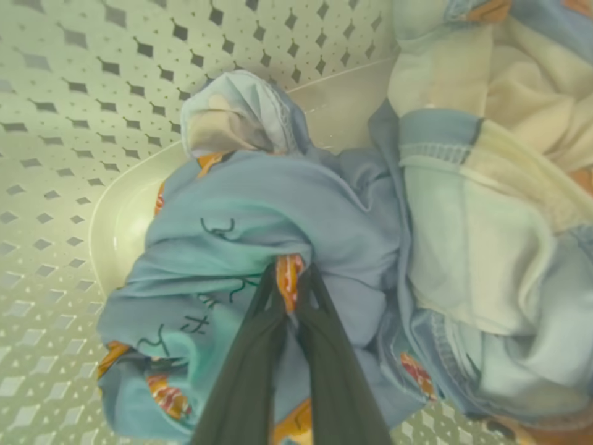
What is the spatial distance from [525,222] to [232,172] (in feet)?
0.270

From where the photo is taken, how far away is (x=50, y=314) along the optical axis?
0.130 m

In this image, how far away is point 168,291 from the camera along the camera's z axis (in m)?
0.096

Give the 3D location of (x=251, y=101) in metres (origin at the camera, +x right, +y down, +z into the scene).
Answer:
(-0.016, -0.043, 0.107)

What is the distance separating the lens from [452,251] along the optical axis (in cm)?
8.9

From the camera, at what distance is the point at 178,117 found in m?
0.122

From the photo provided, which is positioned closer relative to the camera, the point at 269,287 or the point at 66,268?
the point at 269,287

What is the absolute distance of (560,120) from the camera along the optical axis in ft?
0.266

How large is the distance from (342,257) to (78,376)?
134 millimetres

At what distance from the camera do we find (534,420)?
0.088m

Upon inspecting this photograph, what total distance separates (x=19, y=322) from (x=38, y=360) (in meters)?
0.018

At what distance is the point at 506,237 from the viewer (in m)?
0.082

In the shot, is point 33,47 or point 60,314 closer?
point 33,47

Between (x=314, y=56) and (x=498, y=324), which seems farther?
(x=314, y=56)

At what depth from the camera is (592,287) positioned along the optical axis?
0.236 feet

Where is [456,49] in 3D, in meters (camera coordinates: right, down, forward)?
(0.051, -0.056, 0.094)

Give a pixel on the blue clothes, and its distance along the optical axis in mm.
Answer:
(227, 229), 90 mm

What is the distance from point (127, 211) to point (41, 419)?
0.091m
